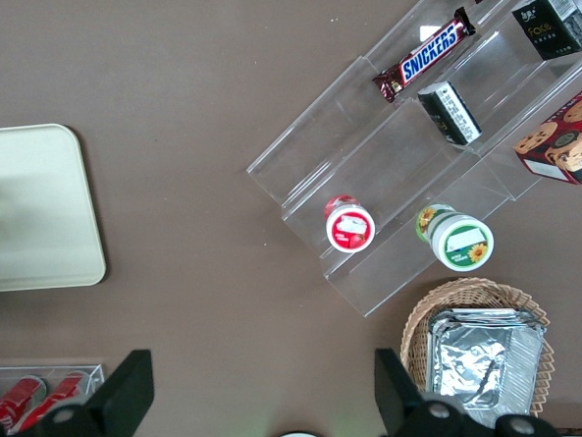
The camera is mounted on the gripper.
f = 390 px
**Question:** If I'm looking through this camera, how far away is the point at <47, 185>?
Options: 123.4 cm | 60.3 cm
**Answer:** 60.3 cm

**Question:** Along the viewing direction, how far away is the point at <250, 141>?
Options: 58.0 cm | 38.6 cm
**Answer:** 58.0 cm

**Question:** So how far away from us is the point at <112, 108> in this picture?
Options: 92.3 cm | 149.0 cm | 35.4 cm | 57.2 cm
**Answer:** 57.2 cm

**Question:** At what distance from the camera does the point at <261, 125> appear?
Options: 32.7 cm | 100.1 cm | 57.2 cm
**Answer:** 57.2 cm

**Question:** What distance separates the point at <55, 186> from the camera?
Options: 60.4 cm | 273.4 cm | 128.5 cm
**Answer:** 60.4 cm

